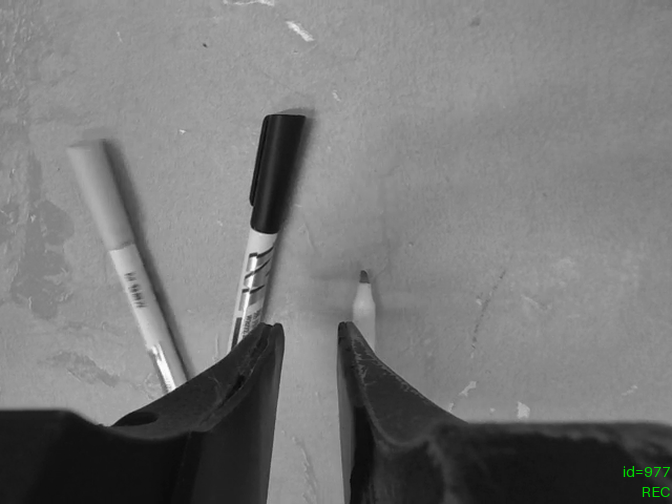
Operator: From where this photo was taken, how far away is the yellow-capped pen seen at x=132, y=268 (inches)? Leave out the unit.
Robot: 7.1
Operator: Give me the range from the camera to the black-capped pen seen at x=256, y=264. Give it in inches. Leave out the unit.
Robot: 6.4
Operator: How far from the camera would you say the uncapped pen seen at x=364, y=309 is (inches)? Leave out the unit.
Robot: 6.5
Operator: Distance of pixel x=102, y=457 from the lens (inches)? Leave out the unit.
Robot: 1.6
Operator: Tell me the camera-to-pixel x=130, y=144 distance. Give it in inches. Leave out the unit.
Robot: 6.6
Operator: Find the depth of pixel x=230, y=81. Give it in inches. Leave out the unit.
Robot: 6.0
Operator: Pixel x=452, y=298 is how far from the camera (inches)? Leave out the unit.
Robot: 6.4
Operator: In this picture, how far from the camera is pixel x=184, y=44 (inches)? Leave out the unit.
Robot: 6.0
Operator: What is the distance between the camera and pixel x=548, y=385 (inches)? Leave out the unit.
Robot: 6.5
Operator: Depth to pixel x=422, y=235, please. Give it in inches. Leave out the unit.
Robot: 6.2
